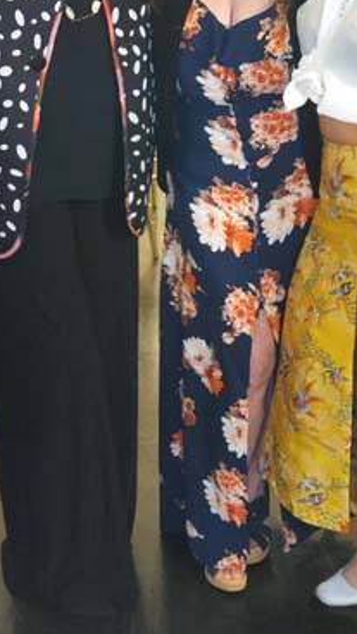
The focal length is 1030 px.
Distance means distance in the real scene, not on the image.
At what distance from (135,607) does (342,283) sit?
79cm

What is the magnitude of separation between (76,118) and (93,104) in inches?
1.5

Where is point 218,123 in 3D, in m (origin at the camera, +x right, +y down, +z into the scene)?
(0.07, -0.34, 1.79)

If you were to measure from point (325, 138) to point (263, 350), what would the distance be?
1.47 ft

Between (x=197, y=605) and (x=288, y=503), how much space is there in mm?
285

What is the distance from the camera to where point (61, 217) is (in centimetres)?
177

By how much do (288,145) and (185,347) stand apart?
0.44 m

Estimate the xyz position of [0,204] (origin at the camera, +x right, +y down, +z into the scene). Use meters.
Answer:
(-0.29, -0.19, 1.69)

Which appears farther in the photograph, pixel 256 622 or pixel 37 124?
pixel 256 622

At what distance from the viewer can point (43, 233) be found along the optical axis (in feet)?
5.77

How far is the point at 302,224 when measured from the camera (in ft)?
6.27

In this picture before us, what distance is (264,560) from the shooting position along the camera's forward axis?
7.27ft

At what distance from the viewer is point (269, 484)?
2287 millimetres

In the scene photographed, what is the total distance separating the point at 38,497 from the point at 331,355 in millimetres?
625

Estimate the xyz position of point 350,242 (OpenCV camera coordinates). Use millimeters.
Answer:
(293, -127, 1763)

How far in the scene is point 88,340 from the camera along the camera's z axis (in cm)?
186

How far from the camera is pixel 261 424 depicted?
6.84 feet

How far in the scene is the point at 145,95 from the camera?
1.75m

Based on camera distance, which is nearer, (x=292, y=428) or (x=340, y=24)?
(x=340, y=24)

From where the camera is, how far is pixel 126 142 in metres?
1.74
